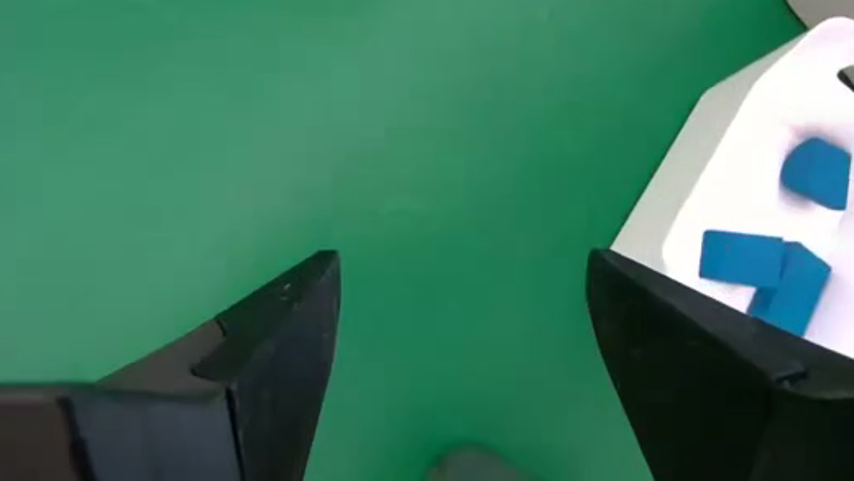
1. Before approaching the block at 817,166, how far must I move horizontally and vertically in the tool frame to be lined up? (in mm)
right: 227; down: 37
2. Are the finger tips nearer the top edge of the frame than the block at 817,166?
no
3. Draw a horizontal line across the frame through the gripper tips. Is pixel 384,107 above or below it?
above
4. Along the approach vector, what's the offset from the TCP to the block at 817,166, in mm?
202
